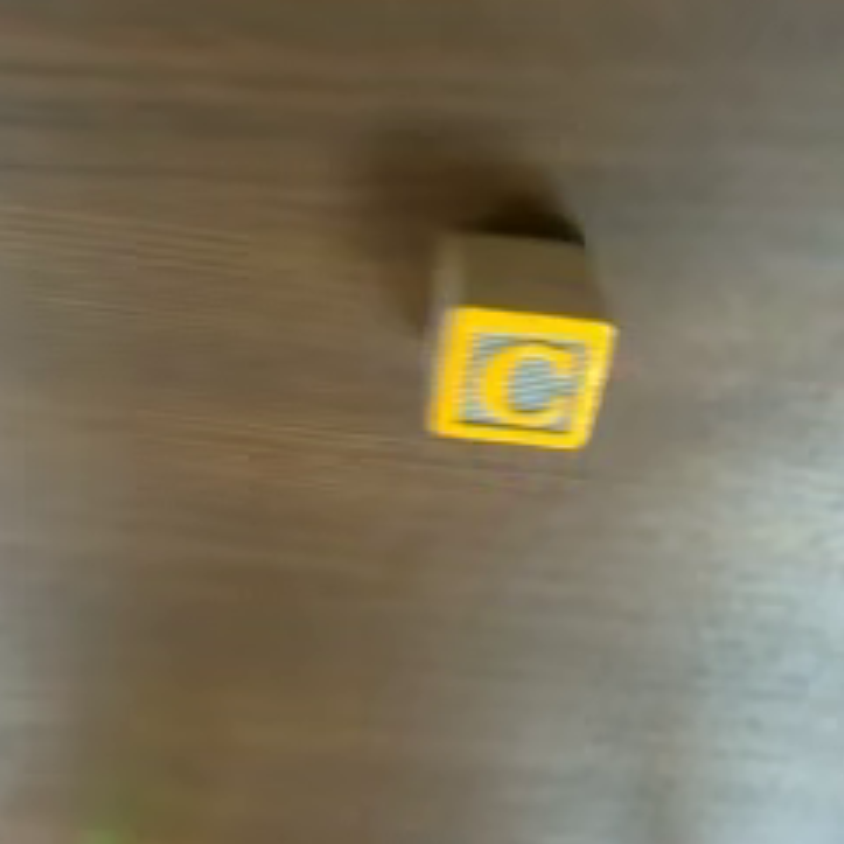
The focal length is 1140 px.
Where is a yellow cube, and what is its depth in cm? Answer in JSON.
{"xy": [527, 334], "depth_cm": 19.3}
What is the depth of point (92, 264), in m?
0.23
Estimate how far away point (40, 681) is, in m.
0.30
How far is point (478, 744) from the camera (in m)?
0.31
